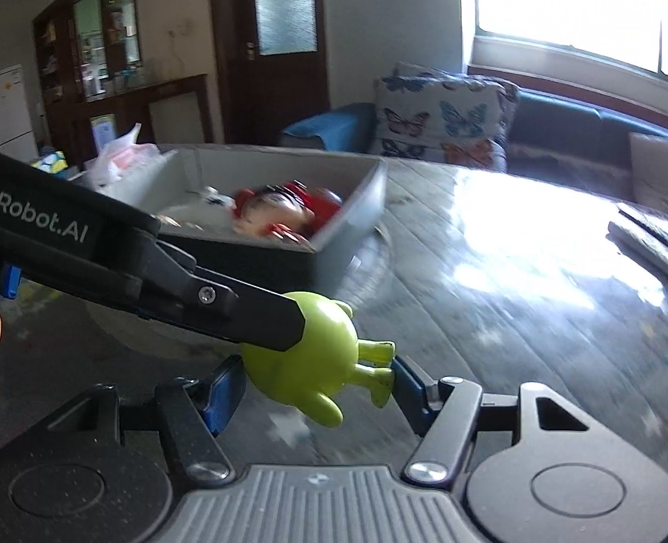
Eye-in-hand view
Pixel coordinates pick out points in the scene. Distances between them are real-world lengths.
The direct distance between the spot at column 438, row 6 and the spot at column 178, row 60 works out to 187 centimetres.
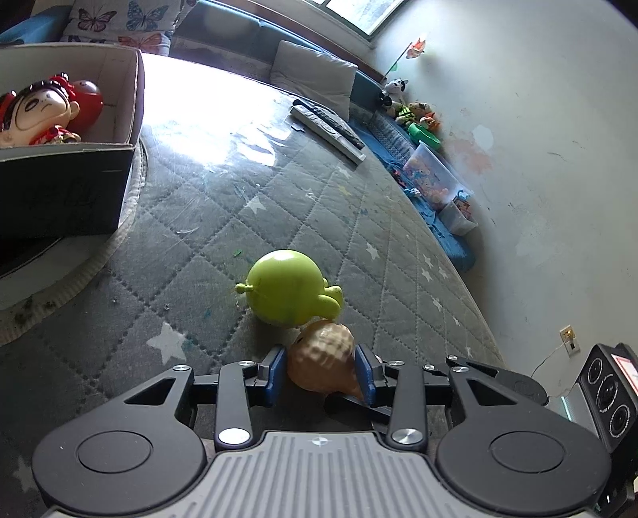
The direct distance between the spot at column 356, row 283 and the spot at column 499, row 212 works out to 180 centimetres.
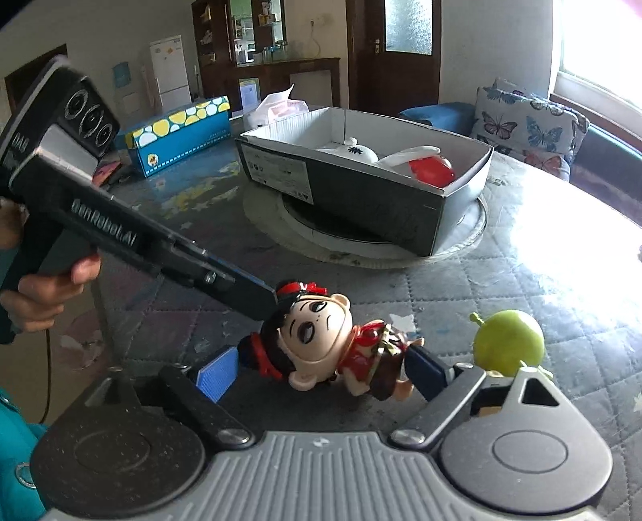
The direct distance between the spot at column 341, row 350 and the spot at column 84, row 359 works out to 22 centimetres.
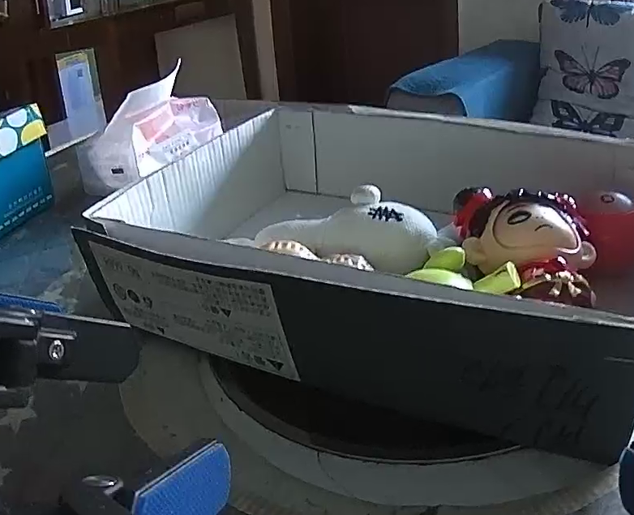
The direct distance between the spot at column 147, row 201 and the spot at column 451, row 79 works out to 116 centimetres.
